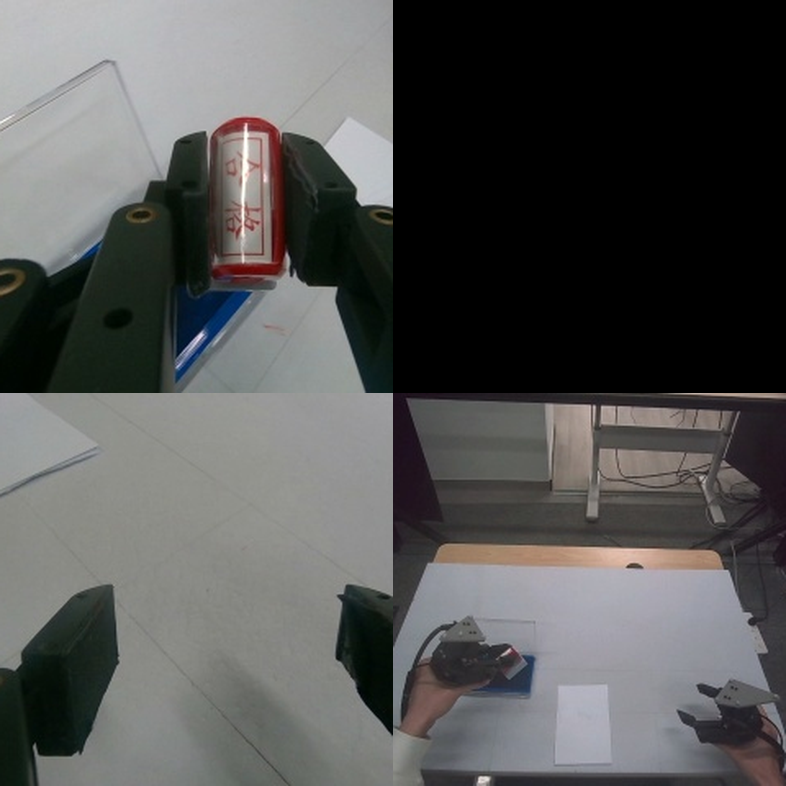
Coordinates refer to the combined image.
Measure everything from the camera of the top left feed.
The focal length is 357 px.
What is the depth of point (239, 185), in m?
0.10
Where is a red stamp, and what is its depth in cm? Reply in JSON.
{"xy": [246, 200], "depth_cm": 10.0}
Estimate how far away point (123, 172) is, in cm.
24.3
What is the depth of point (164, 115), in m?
0.27
